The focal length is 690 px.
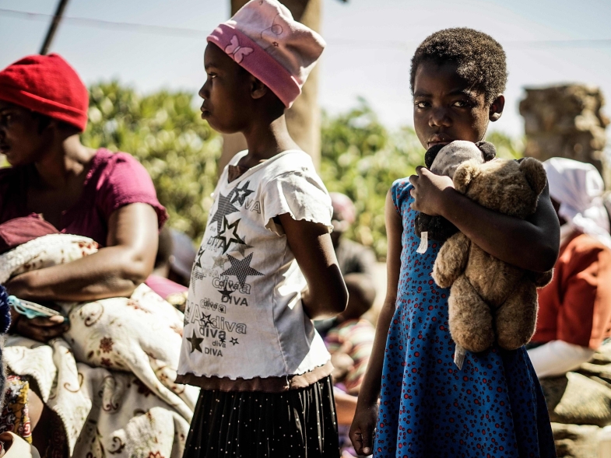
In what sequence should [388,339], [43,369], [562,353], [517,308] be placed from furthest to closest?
[562,353]
[43,369]
[388,339]
[517,308]

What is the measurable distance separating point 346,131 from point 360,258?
8151 mm

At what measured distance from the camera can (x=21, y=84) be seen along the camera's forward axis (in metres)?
2.83

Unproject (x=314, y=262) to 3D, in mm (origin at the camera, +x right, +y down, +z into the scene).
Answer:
(27, 103, 2125)

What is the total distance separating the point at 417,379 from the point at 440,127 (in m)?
0.70

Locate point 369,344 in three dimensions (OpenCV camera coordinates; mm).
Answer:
(364, 661, 3914)

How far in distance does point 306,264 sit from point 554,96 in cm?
689

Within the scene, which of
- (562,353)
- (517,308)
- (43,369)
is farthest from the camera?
(562,353)

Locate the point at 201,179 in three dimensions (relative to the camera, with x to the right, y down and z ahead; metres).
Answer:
(-1.58, -0.76, 10.57)

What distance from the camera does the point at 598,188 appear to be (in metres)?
3.90

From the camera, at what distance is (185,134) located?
1084 centimetres

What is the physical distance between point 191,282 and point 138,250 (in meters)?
0.54

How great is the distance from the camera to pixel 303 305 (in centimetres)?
223

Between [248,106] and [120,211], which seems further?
[120,211]

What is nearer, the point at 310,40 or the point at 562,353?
the point at 310,40

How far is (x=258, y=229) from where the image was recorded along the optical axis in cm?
214

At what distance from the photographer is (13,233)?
2710 mm

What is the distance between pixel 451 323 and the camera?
175 centimetres

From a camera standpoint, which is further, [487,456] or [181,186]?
[181,186]

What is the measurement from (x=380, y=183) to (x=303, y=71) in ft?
32.8

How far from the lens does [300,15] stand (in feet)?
13.3

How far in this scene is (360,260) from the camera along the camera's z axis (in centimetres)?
521

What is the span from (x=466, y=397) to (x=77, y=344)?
151 cm
